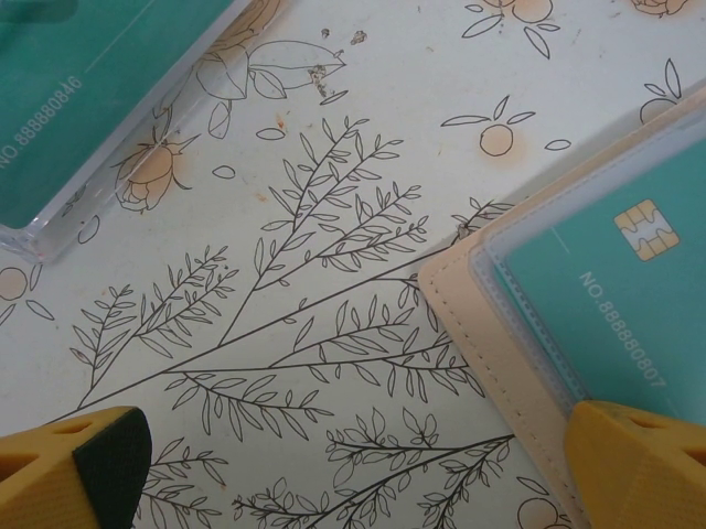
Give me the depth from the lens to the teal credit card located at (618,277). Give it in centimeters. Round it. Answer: 9 cm
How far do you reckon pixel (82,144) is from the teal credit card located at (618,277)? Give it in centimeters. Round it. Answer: 13 cm
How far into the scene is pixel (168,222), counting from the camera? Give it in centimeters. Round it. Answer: 11 cm
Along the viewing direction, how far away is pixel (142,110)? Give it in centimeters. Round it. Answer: 11 cm
